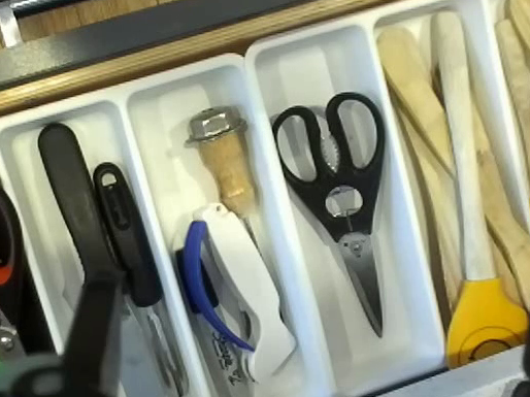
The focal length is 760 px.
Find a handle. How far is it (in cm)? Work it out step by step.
Position in the image: (449, 37)
Endpoints: (445, 12), (481, 279)
Span in the image = √((481 − 445)² + (279 − 12)²) = 269 px
True span ≈ 20.4 cm
Distance = focal length × true span ÷ span in the image = 760 × 20.4 ÷ 269 = 57.6 cm
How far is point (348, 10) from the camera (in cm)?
54.0
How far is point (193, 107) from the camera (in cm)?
56.9
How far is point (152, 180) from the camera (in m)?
0.573
